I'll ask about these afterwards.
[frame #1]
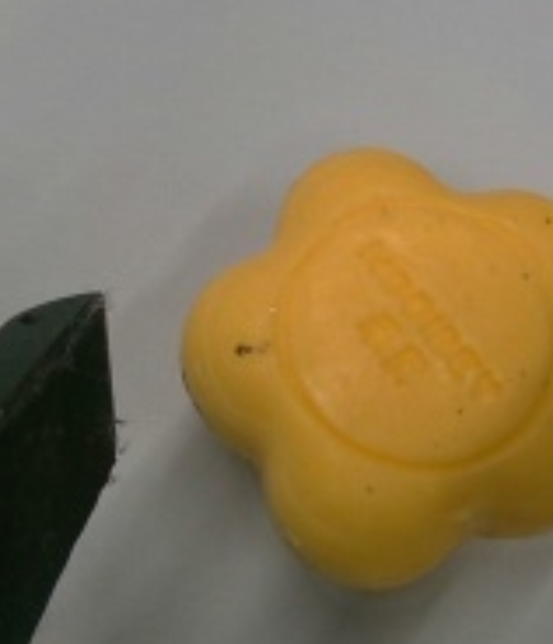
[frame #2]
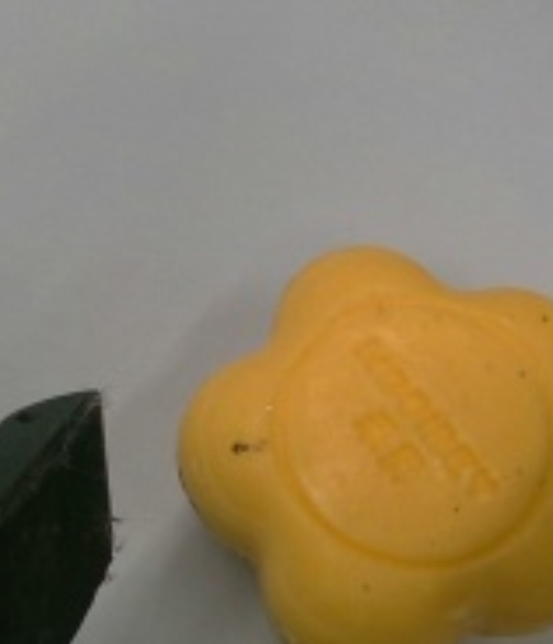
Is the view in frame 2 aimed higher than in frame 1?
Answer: Yes.
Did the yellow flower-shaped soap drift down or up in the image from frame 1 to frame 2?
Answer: Down.
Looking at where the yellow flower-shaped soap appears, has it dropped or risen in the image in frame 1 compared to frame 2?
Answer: Risen.
